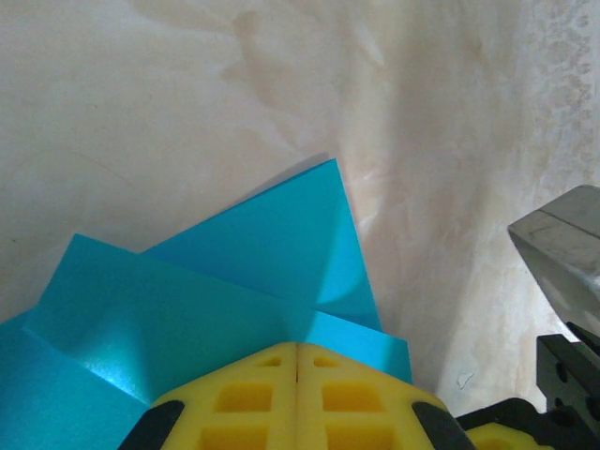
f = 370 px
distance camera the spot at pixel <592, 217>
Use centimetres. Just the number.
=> 8.5
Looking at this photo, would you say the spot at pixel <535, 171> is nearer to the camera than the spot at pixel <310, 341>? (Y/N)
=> N
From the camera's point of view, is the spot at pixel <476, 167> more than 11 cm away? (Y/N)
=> Y
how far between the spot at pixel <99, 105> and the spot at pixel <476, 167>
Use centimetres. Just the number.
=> 16.2
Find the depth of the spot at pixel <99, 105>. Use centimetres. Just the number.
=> 6.7
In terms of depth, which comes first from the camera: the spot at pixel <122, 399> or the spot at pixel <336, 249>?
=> spot at pixel <122, 399>
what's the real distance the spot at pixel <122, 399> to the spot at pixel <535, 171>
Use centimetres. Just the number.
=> 25.9
